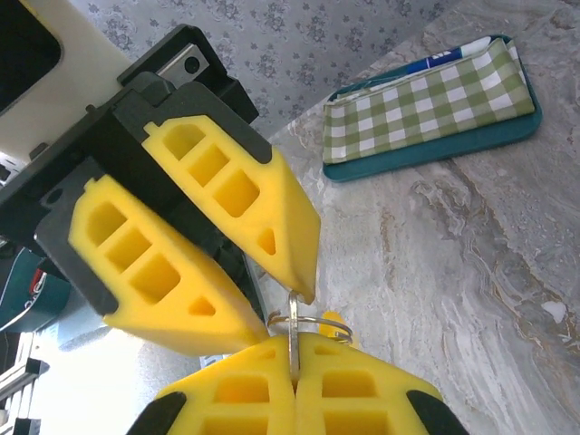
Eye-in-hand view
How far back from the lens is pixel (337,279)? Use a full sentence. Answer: The distance between the lens and pixel (337,279) is 0.483 m.
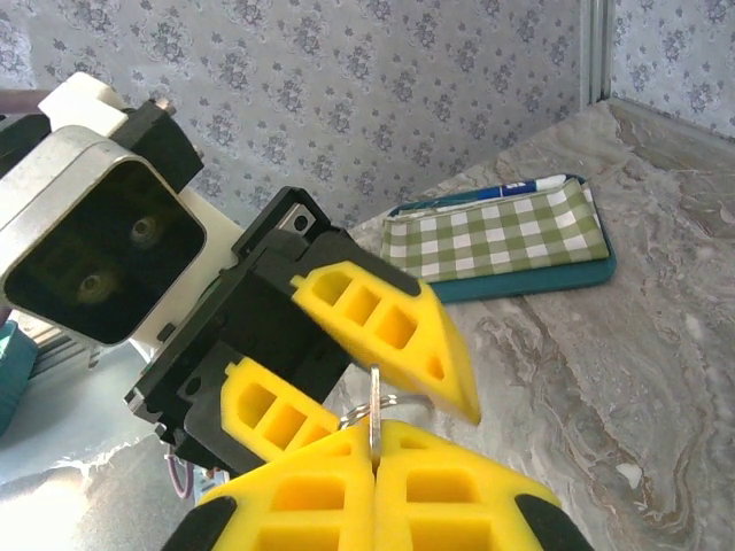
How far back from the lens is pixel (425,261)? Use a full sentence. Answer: The distance between the lens and pixel (425,261) is 0.652 m.
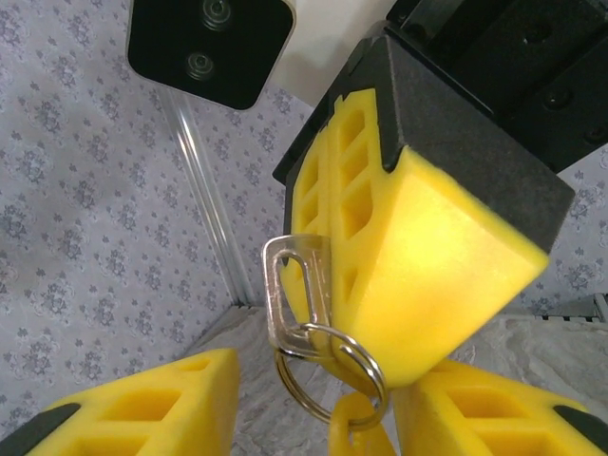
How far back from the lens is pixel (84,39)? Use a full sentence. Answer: The distance between the lens and pixel (84,39) is 0.637 m.
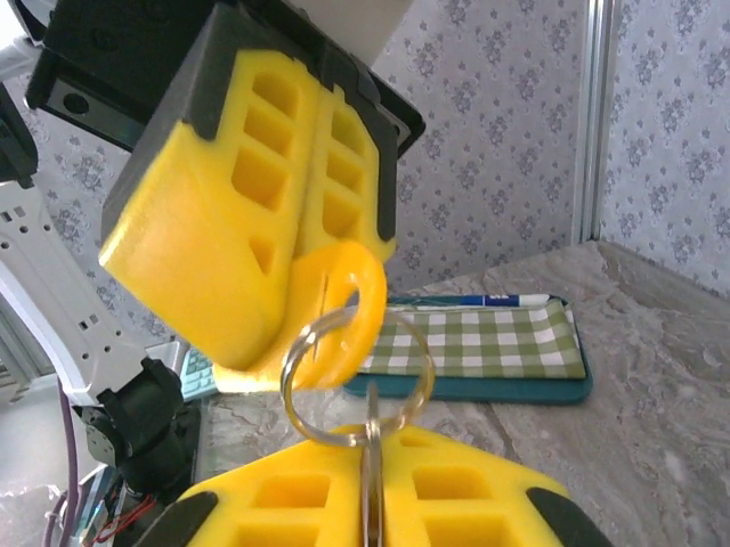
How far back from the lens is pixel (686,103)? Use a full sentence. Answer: The distance between the lens and pixel (686,103) is 0.627 m.
